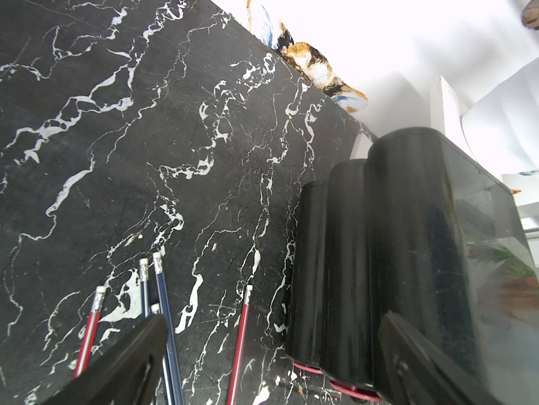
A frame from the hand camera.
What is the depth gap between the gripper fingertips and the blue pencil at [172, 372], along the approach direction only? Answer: ~52mm
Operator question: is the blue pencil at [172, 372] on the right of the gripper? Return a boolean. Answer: false
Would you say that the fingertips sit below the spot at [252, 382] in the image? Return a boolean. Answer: false
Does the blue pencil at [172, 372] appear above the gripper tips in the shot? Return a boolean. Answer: false
